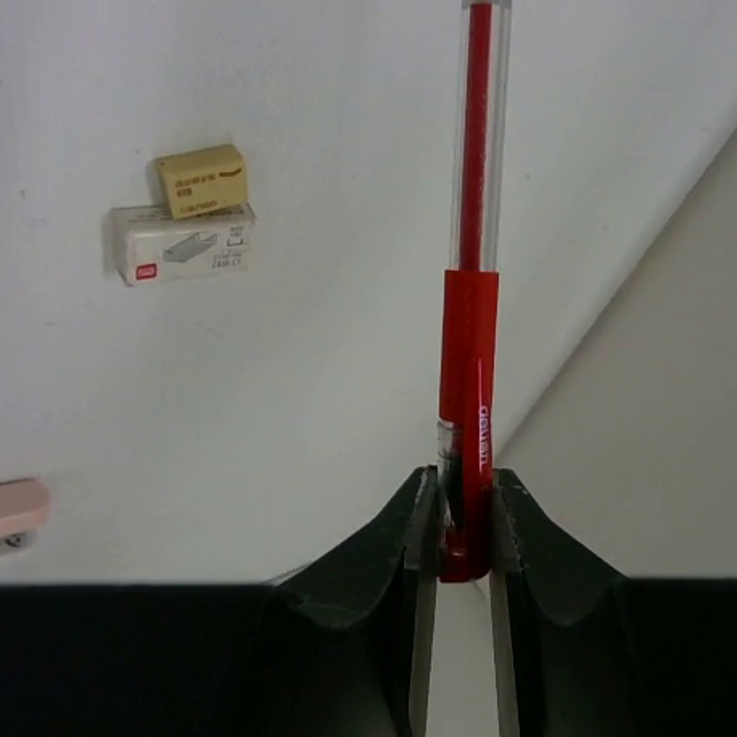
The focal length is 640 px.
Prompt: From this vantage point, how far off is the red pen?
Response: 118 mm

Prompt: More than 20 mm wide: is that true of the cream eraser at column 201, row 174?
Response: Yep

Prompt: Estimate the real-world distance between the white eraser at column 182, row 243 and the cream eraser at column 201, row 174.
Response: 32 mm

